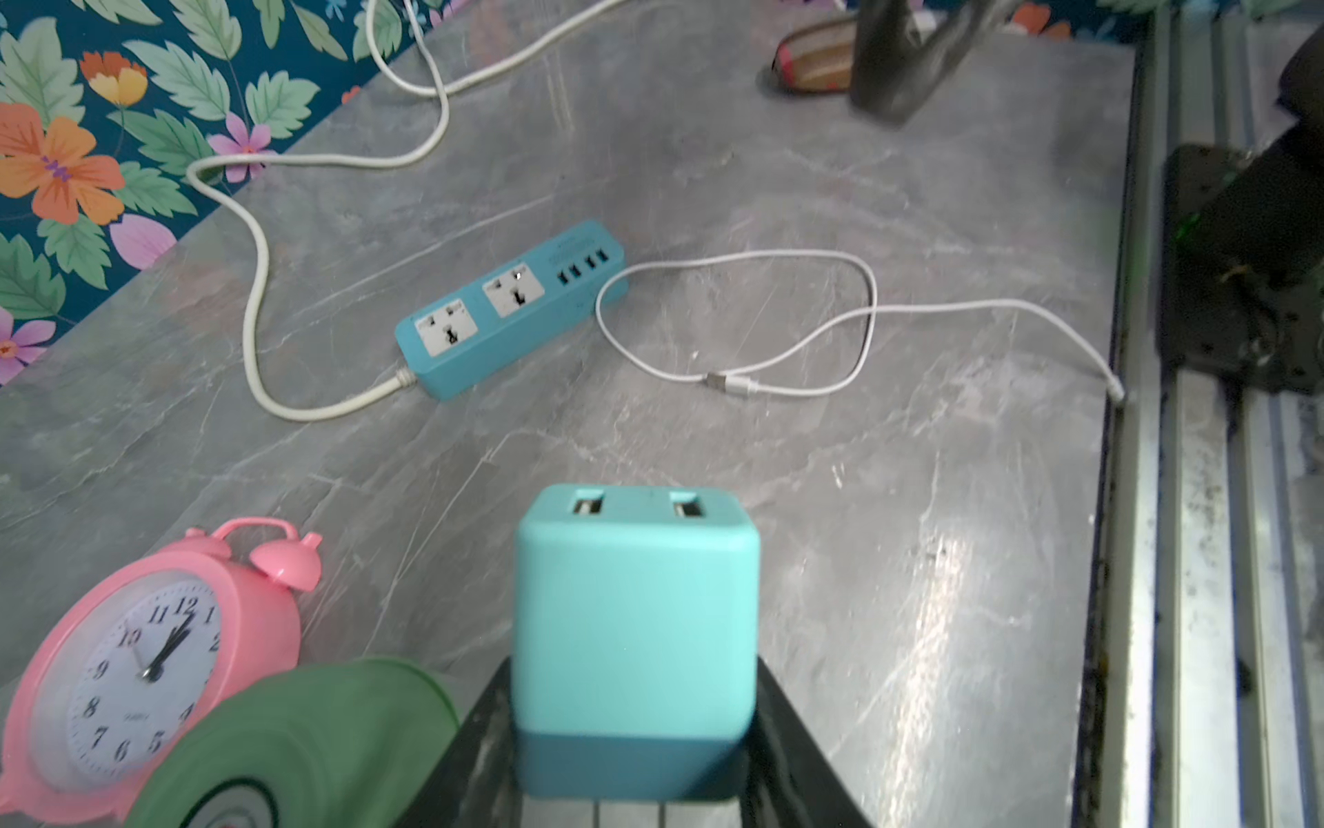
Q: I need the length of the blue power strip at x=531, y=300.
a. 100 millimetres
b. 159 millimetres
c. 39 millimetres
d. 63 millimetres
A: b. 159 millimetres
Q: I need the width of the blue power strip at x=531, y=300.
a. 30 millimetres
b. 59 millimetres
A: b. 59 millimetres
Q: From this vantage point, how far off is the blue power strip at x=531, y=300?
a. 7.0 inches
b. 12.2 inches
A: b. 12.2 inches
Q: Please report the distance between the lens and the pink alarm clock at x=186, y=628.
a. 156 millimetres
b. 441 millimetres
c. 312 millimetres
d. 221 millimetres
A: d. 221 millimetres
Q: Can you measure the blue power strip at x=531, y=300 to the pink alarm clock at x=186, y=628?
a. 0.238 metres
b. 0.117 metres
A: a. 0.238 metres
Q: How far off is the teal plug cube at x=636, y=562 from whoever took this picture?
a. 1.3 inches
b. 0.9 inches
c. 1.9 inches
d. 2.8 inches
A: d. 2.8 inches
